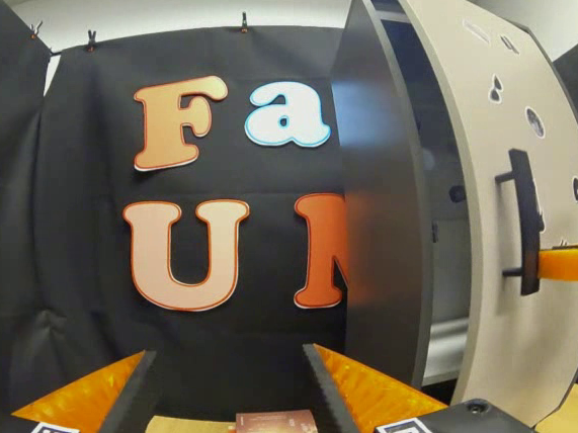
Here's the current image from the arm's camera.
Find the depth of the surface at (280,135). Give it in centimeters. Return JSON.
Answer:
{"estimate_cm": 80.4}
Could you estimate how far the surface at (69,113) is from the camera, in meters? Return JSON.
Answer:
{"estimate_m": 0.738}
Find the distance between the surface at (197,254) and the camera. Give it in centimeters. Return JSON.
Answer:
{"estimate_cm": 74.5}
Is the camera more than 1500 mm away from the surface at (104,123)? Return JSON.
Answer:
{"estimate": false}
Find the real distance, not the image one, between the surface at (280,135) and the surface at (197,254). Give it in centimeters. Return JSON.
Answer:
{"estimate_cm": 39.8}
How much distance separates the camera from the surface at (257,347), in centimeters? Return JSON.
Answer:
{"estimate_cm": 74.1}
